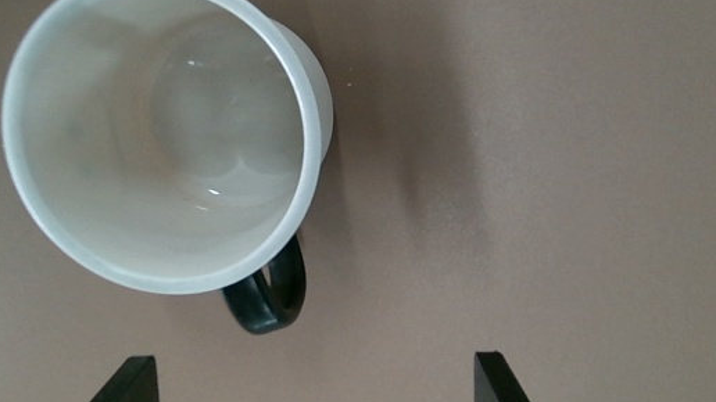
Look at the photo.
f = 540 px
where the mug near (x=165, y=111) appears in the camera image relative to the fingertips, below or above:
above
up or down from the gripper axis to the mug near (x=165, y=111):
up
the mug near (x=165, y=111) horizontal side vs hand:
left
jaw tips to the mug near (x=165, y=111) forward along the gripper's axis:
8.9 centimetres
